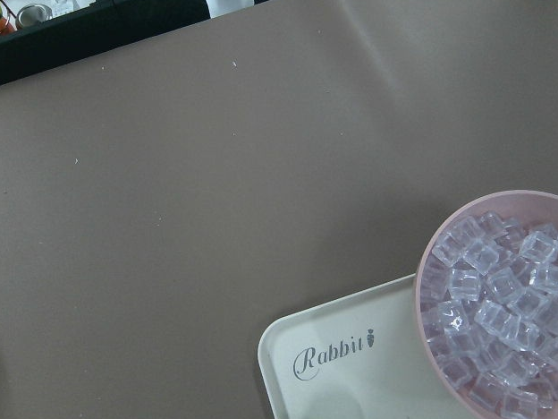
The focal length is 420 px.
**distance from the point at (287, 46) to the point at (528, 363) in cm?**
about 42.4 cm

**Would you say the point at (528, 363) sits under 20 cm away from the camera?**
no

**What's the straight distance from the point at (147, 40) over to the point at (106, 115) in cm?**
about 11.2 cm

